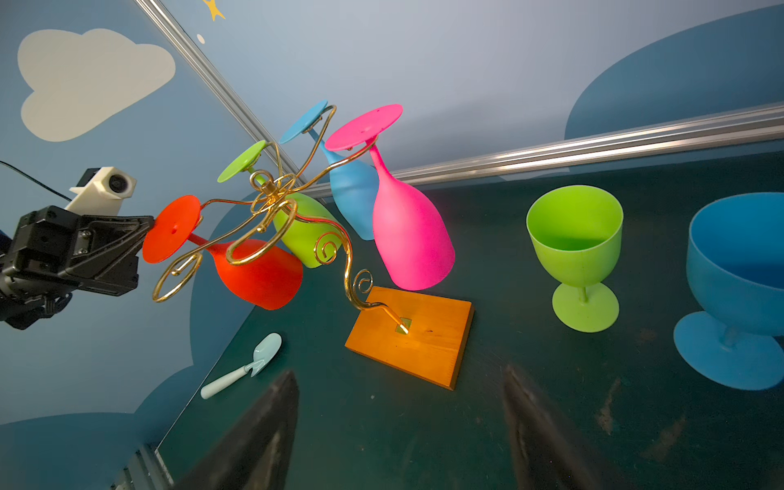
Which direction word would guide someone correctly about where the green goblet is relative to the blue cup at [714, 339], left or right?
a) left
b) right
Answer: a) left
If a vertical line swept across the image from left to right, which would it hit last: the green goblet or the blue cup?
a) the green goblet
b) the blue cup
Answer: b) the blue cup
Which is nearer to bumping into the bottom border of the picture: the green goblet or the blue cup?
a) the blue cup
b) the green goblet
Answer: a) the blue cup
